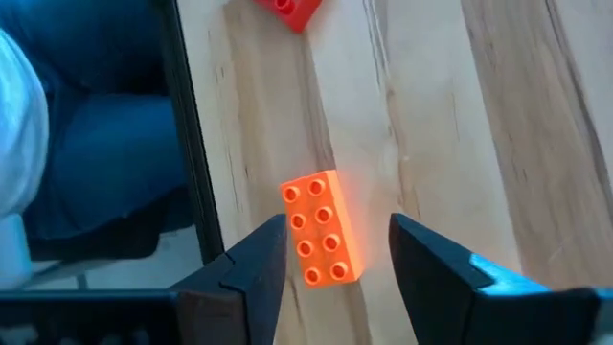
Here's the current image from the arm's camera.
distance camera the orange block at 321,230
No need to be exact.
roughly 182 millimetres
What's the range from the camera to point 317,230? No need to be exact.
roughly 183 millimetres
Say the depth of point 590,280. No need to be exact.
roughly 154 millimetres
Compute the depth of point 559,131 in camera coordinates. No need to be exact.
roughly 154 millimetres
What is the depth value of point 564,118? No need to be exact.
roughly 153 millimetres
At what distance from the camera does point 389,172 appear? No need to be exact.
roughly 184 millimetres
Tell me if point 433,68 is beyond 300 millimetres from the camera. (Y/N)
N
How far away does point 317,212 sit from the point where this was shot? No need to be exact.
roughly 178 millimetres
